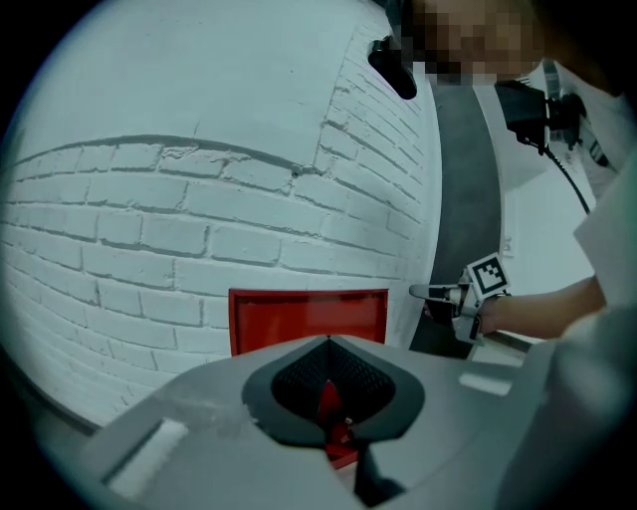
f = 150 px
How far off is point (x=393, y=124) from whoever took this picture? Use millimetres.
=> Roughly 333 millimetres.
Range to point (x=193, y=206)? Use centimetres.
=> The camera is 19.0 centimetres from point (x=193, y=206).
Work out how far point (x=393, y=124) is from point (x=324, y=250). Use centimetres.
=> Looks like 43.3 centimetres.
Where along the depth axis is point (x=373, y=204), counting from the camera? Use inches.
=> Close to 13.0 inches.
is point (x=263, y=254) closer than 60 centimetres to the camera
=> Yes.
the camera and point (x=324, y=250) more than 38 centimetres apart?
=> No.
